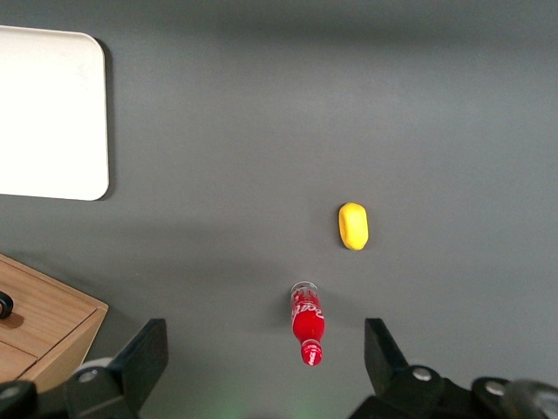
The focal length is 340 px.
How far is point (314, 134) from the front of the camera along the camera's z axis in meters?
0.567

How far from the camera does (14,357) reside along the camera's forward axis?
44.5cm

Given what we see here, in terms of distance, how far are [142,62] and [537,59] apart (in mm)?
644

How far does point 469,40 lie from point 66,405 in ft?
2.169

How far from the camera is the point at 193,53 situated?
0.535 meters

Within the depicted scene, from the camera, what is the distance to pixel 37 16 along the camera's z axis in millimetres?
520

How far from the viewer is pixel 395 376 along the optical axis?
9.9 centimetres

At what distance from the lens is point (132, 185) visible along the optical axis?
0.581m

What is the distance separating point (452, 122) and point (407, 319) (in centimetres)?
37.0

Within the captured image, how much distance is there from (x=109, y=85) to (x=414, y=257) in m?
0.606

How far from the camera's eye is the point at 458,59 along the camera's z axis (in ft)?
1.785

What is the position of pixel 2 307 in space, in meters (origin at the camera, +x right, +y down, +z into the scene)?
(-0.410, 0.143, 0.485)

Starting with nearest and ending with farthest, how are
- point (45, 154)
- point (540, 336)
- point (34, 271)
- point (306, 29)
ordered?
point (306, 29), point (45, 154), point (34, 271), point (540, 336)

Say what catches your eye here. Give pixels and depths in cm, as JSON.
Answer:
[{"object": "small red coke bottle", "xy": [307, 324], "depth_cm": 49.5}, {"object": "flat cream-beige rectangular tray", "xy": [49, 114], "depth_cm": 55.2}]

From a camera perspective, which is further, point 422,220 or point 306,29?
point 422,220

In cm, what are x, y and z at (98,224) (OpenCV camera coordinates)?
(-32.9, 2.7, 59.6)

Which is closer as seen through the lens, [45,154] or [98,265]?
[45,154]

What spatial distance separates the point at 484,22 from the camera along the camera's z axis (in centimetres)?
53.3
